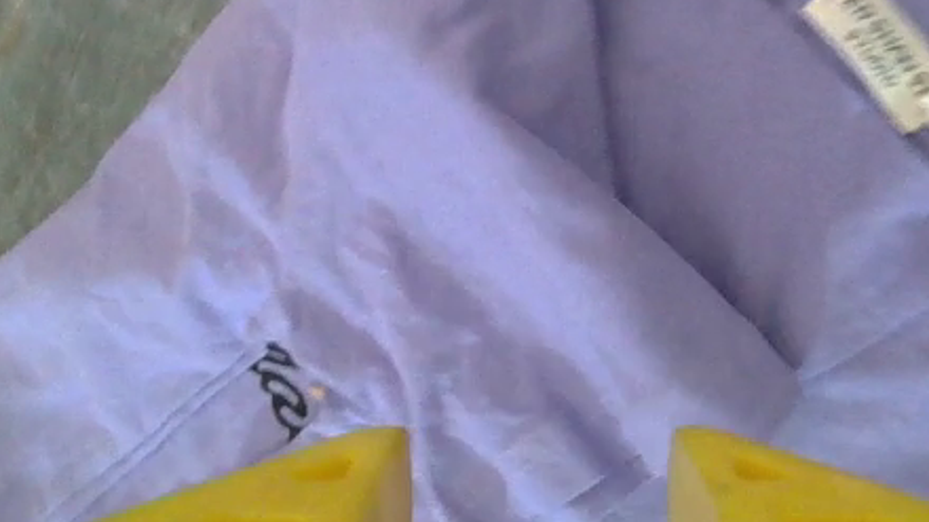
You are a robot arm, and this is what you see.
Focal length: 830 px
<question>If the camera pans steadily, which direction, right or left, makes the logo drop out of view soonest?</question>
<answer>right</answer>
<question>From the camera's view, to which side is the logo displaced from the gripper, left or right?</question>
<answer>left</answer>
